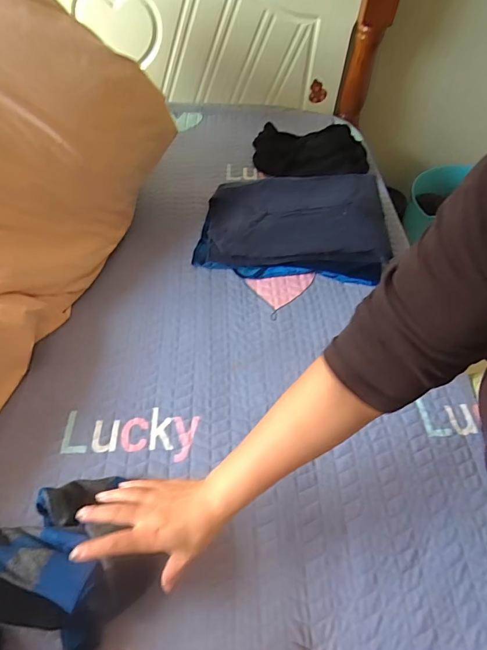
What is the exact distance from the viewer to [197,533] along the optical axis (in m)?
0.407

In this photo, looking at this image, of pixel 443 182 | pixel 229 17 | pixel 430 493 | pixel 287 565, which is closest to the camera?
pixel 287 565

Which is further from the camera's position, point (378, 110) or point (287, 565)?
point (378, 110)

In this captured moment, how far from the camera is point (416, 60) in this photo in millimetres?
1152

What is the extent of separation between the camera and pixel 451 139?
1.366 meters

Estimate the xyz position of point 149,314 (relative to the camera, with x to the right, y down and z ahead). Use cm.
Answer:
(-18.3, -2.1, 75.9)

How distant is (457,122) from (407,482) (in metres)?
1.282

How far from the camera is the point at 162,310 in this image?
76.8cm

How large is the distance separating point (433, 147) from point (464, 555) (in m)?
1.296

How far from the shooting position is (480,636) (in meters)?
0.480

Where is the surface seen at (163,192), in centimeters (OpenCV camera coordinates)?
(-18.6, -31.0, 91.2)

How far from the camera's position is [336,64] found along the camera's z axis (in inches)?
49.43

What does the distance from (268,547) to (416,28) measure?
133.1 centimetres

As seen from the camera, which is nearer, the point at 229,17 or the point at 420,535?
the point at 420,535

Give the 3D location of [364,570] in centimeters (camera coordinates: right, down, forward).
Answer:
(16.1, 32.6, 52.0)

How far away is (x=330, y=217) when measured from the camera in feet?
2.653

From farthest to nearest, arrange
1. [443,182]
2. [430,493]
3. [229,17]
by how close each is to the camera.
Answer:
[443,182] > [229,17] > [430,493]

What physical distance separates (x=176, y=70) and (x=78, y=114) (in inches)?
32.04

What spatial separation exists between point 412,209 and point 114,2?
3.828 feet

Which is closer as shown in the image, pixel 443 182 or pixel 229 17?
pixel 229 17

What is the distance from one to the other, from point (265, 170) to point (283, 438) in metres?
0.852

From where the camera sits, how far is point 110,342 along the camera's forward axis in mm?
718

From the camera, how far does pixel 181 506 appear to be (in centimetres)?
42.1
